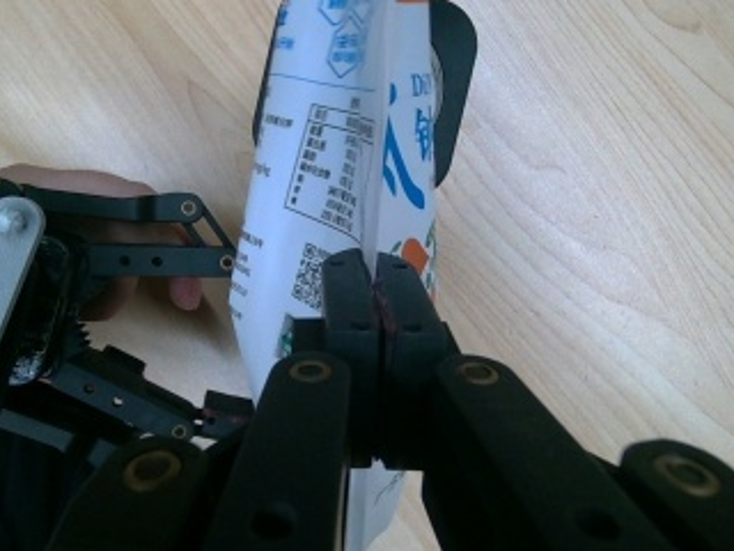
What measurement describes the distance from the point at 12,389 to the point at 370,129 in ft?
0.454

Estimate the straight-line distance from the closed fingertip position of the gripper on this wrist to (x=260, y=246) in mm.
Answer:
44

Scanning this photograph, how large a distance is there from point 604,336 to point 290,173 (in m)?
0.208

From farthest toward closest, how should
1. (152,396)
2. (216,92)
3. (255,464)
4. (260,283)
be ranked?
1. (216,92)
2. (152,396)
3. (260,283)
4. (255,464)

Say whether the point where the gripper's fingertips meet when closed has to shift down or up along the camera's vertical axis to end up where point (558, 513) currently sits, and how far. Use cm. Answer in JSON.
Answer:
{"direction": "down", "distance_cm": 1.7}

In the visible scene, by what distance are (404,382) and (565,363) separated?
0.217 metres

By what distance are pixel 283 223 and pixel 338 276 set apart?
0.044m

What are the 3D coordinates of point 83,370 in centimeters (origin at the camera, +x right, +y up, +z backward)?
(-9.3, -3.1, -15.6)

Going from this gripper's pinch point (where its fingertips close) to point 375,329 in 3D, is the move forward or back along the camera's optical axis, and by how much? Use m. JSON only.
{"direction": "back", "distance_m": 0.033}

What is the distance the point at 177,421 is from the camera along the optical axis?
16.8cm

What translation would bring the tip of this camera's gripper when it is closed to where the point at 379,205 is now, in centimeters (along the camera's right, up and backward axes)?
(0.4, 2.3, -0.8)

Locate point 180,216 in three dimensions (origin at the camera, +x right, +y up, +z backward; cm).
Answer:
(-6.3, 2.0, -16.2)

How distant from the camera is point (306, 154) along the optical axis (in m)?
0.133

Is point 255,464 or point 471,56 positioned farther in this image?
point 471,56

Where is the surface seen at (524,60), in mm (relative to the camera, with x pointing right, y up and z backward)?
(80, 110, -263)

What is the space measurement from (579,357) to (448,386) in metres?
0.225

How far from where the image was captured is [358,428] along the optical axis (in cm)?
8.2

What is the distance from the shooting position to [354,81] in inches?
4.99

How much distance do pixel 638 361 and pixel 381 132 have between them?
0.719 feet

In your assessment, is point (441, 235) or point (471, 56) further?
point (441, 235)

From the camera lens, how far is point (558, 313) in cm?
27.0

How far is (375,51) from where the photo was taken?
0.123m

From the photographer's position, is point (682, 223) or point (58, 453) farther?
point (58, 453)

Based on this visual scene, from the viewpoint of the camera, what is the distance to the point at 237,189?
0.260 meters

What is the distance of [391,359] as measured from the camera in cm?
8.0

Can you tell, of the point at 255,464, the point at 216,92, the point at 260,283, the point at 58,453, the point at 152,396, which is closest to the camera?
the point at 255,464

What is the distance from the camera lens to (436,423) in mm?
75
